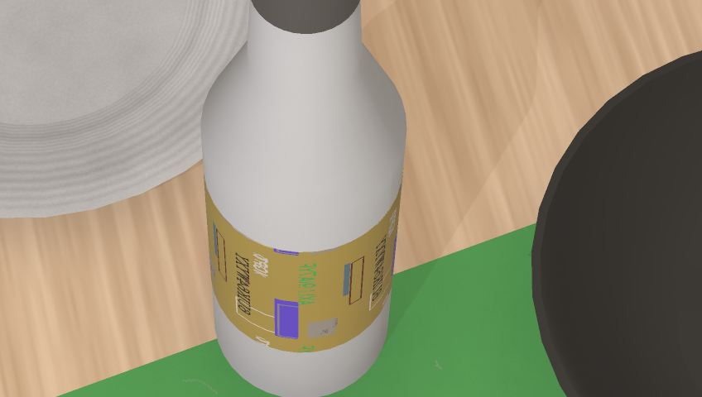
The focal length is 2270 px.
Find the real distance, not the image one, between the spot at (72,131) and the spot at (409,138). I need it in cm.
12.0
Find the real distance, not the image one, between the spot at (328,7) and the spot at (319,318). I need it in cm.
15.9
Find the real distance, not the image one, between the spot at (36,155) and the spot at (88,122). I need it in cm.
2.4
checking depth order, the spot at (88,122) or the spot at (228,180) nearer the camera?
spot at (228,180)
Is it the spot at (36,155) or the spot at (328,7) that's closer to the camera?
spot at (328,7)
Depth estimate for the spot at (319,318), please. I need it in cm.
71.0
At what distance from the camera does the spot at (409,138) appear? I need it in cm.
81.6
